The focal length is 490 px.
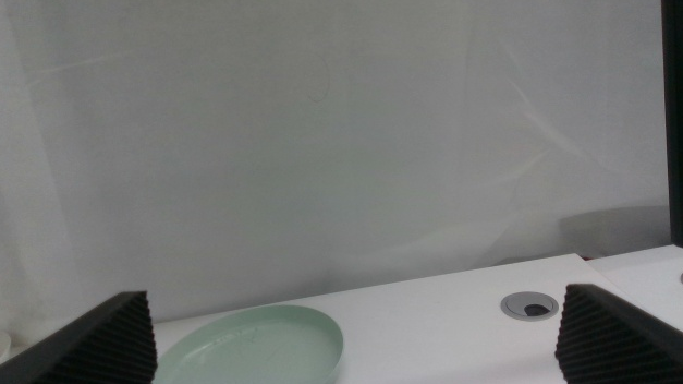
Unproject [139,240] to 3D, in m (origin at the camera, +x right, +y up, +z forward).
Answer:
(-0.241, -0.058, 0.585)

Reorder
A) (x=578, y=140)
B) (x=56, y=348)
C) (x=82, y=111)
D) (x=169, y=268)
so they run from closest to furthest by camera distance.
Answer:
(x=56, y=348) < (x=82, y=111) < (x=169, y=268) < (x=578, y=140)

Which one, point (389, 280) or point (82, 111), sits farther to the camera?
point (389, 280)

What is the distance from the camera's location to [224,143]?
0.569 metres

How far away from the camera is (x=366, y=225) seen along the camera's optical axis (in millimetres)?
619

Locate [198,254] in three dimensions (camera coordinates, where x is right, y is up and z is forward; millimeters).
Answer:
(-175, -77, 599)

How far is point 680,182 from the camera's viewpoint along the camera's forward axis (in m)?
0.388

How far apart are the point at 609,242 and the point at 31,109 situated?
730 mm

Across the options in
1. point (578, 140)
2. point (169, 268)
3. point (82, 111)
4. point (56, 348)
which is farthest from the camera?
point (578, 140)

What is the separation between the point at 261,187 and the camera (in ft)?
1.930

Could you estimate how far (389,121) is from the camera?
1.925ft

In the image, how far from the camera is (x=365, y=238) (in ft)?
2.045

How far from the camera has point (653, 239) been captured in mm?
682

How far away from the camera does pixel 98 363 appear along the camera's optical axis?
0.313ft

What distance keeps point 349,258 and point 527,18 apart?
35.8 centimetres

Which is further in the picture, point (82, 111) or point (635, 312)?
point (82, 111)

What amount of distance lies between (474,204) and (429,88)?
0.526 feet

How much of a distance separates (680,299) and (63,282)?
0.681 metres

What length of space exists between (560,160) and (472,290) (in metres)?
0.214

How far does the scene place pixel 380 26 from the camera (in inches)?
21.84

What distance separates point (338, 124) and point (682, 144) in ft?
1.092

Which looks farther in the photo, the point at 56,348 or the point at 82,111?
the point at 82,111

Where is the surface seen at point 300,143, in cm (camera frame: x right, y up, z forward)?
(-4.9, 5.7, 57.9)
